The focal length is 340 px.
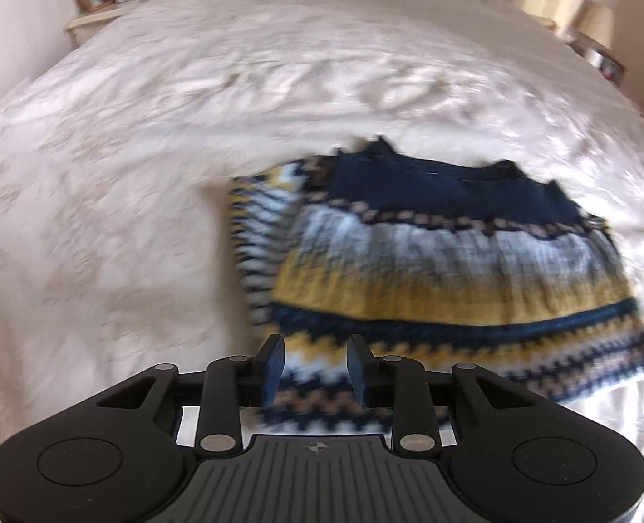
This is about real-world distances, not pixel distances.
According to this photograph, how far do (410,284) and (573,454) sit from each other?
0.216 m

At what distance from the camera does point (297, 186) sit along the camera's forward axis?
309 millimetres

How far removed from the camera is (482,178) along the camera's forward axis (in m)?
0.362

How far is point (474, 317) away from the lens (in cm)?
24.9

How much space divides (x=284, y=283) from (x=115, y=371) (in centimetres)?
14.4

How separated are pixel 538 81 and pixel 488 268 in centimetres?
72.1

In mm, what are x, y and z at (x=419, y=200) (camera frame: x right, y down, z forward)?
(93, -59, 313)

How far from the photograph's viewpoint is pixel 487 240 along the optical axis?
29.2 cm

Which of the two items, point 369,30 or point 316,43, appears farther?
point 369,30

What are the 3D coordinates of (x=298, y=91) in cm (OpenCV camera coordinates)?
(-3.2, -23.7, 43.1)

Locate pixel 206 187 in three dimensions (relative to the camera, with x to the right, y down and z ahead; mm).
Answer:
(-109, -71, 305)

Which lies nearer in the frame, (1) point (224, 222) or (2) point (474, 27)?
(1) point (224, 222)

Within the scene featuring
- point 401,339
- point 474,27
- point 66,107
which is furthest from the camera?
point 474,27

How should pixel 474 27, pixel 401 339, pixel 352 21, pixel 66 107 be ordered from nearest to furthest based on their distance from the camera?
pixel 401 339, pixel 66 107, pixel 352 21, pixel 474 27

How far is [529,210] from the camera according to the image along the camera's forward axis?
0.324 metres

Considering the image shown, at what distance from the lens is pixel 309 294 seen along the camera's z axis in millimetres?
247

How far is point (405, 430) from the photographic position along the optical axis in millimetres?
65

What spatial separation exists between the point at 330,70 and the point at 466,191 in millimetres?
312

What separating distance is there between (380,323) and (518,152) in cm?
35.2

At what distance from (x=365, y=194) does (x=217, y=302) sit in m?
0.163

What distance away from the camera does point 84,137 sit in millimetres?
345

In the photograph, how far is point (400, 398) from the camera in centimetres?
8.1

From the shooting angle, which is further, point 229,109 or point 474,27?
point 474,27
